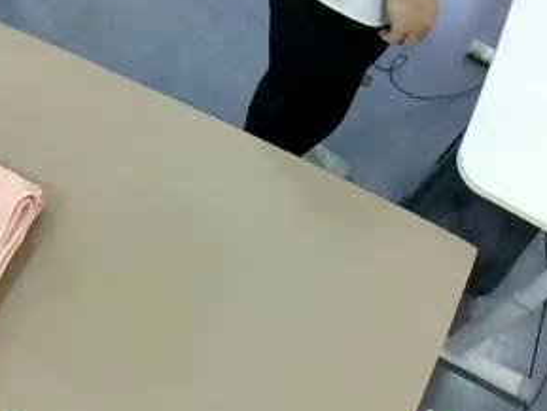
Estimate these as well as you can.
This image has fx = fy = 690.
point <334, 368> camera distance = 76.8 cm
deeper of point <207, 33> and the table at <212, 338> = point <207, 33>
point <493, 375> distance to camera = 168.3 cm
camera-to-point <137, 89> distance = 89.4 cm
